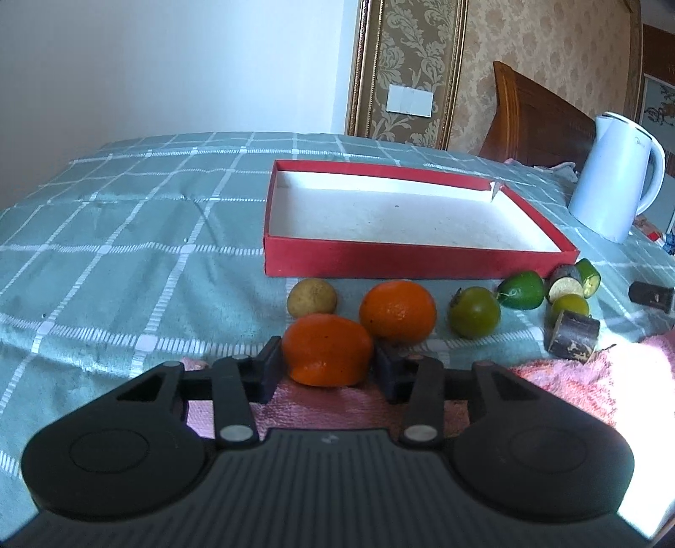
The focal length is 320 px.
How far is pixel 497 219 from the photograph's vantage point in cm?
36.5

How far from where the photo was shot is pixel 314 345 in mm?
128

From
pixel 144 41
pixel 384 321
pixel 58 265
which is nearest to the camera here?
pixel 384 321

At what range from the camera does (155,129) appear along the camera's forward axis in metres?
0.737

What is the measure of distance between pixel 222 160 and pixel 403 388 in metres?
0.455

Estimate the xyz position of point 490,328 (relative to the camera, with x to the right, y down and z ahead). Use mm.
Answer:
(105, 40, 182)

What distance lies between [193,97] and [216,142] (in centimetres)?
33.3

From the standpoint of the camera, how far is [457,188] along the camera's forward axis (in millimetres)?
396

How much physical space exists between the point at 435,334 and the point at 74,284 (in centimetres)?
27.5

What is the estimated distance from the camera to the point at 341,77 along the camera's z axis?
0.808 meters

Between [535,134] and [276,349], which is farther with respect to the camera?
[535,134]

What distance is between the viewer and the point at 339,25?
0.738m

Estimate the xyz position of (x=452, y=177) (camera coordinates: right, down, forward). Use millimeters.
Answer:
(167, -121, 392)

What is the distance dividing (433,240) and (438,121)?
84.6 cm

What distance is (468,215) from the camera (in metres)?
0.360

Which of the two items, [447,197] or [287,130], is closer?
[447,197]

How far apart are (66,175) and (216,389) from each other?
1.854 ft

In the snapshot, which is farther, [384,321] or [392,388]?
[384,321]

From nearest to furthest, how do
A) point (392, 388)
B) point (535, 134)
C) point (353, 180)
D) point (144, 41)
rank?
point (392, 388)
point (353, 180)
point (144, 41)
point (535, 134)

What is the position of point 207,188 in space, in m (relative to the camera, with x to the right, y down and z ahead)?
(-0.149, -0.096, 0.357)

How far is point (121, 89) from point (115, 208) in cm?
63.8

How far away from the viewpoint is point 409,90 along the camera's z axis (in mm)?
846

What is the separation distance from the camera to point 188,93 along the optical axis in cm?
71.8
